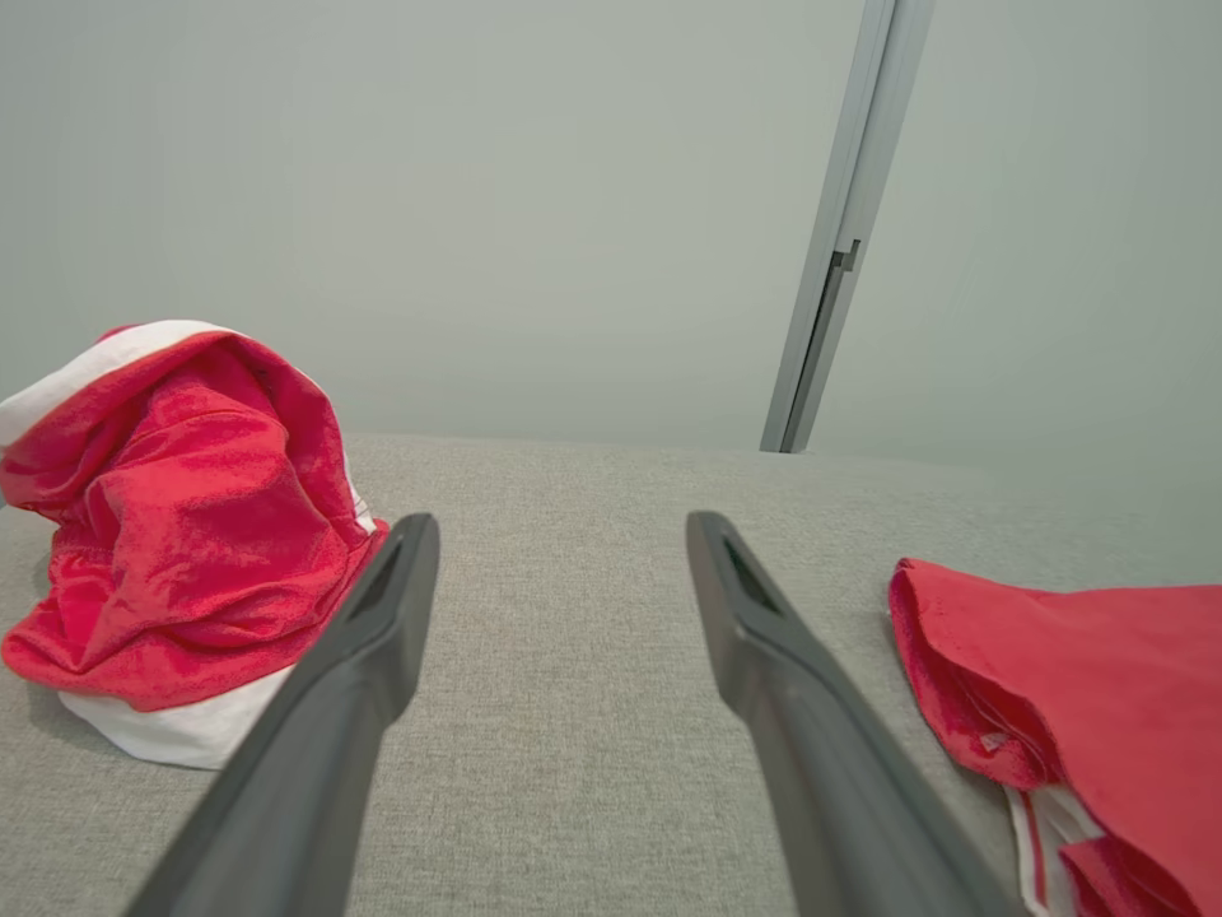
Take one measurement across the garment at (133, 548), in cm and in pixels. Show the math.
Actual size: about 14.3 cm
Opposite edges: (39, 682), (273, 352)
Size in pixels = sqrt((273 - 39)^2 + (682 - 352)^2) = 405 px
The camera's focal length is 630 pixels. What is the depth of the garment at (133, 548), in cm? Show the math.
Depth = focal length * actual size / size in pixels = 630 * 14.3 / 405 = 22.2 cm
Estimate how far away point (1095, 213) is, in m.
0.679
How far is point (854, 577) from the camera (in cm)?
33.1
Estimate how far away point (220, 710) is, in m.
0.209
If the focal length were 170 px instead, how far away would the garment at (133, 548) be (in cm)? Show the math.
Depth = focal length * actual size / size in pixels = 170 * 14.3 / 405 = 6.0 cm
